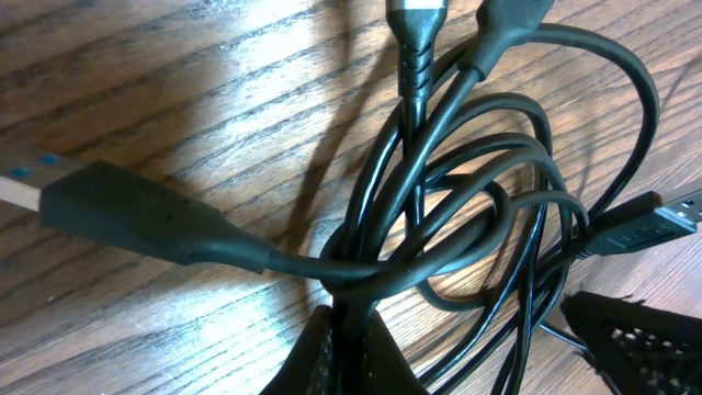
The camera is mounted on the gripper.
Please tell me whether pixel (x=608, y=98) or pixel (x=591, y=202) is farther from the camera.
pixel (x=591, y=202)

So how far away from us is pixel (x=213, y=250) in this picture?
7.5 centimetres

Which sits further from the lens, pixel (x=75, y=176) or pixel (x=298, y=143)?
pixel (x=298, y=143)

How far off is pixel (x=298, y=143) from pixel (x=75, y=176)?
4.7 centimetres

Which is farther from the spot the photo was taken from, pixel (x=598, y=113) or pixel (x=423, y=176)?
pixel (x=598, y=113)

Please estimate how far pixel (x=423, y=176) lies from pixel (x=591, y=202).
14.0 centimetres

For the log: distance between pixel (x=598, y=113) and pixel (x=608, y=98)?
0.8 centimetres

